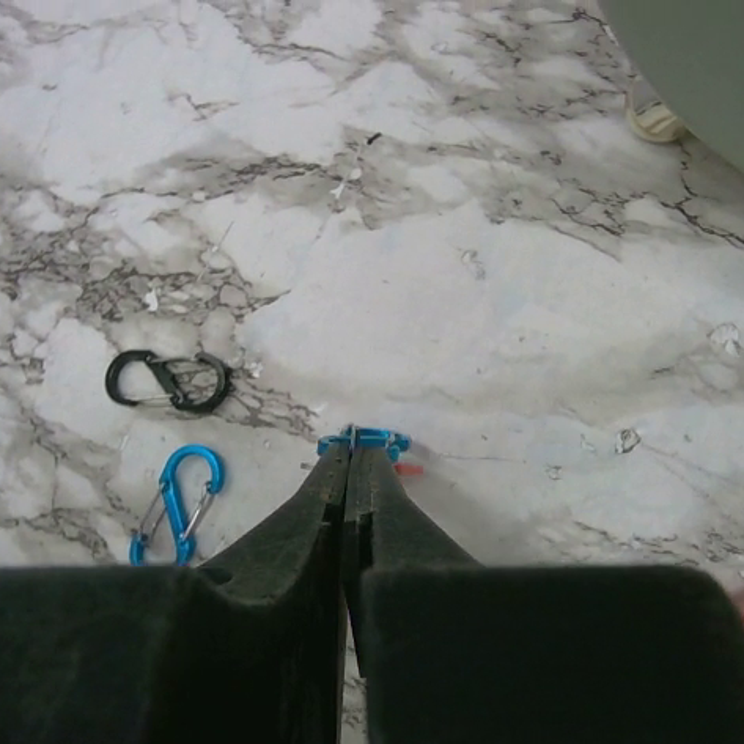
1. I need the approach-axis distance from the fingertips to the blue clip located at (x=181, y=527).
Roughly 2.0 centimetres.
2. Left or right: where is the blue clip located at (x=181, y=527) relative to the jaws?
Should be left.
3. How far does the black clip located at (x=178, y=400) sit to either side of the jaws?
Should be 6.8 centimetres left.
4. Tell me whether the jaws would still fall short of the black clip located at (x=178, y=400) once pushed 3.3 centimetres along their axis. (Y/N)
Y
